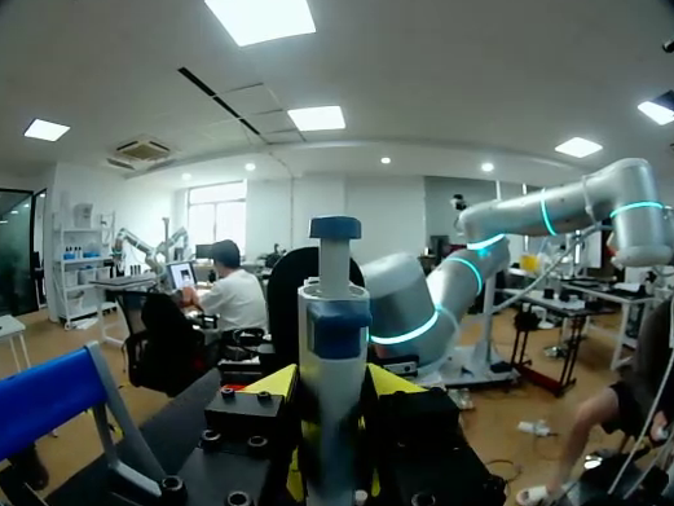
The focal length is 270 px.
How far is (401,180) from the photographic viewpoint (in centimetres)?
525.0

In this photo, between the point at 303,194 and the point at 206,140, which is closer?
the point at 206,140

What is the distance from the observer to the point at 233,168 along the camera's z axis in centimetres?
456.8

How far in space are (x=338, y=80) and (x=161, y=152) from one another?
2905 mm

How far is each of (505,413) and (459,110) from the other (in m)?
2.94

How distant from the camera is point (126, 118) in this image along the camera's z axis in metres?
2.12

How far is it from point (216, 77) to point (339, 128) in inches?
70.76

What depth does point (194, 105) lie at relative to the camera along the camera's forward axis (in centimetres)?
230.0

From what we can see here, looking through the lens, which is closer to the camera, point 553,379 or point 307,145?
point 553,379

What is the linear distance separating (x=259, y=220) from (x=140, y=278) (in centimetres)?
301.5

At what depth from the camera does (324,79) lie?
2.14 meters

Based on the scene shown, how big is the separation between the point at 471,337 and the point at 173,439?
3.54 meters

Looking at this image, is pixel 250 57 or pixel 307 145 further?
pixel 307 145

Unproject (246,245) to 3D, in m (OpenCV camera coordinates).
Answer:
(-1.838, -0.166, 5.391)

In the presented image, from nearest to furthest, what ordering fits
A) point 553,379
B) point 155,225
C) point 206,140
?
point 553,379 < point 206,140 < point 155,225

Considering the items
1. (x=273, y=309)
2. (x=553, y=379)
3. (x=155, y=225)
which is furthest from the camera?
(x=155, y=225)

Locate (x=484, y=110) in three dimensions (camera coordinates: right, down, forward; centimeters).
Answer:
(163.4, -158.9, 243.1)

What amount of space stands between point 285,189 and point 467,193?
3.74 metres

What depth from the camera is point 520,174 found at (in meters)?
4.23

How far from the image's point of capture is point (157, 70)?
1529 millimetres

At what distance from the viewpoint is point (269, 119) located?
2936 mm

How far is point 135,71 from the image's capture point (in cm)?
143.1

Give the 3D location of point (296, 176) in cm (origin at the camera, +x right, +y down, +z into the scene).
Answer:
(-78.9, -152.4, 529.5)
